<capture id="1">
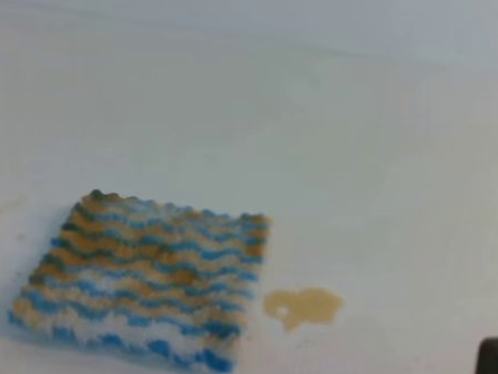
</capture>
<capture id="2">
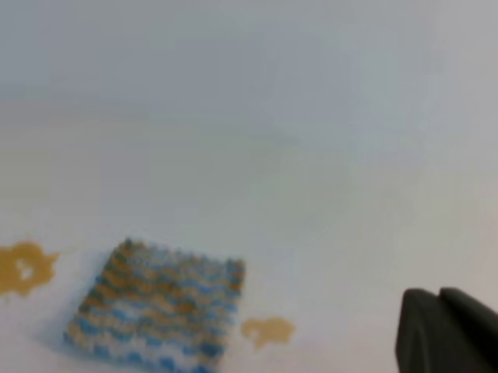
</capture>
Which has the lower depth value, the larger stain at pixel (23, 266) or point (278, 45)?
the larger stain at pixel (23, 266)
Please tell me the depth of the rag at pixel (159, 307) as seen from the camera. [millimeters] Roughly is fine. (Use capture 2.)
about 337 mm
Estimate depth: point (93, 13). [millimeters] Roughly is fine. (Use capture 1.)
about 553 mm
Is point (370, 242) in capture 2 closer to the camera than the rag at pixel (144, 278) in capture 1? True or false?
false
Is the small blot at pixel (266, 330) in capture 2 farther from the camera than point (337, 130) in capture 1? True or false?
false
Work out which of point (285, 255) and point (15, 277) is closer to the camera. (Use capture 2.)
point (15, 277)
